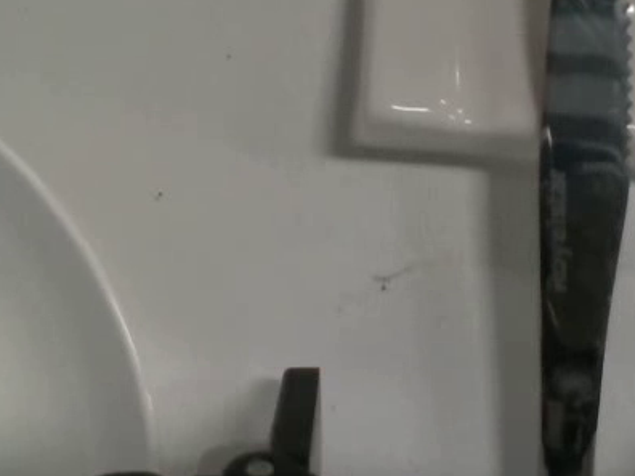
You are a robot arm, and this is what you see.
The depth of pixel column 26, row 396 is 19.0 centimetres.
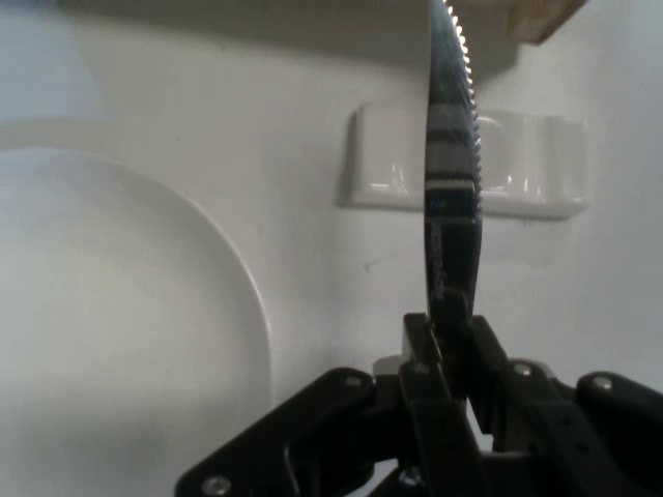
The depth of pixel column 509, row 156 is 27.0 centimetres.
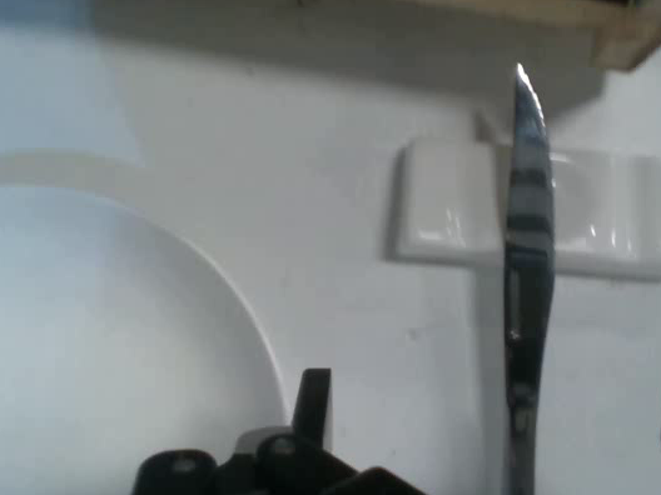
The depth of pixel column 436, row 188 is 26.1 centimetres.
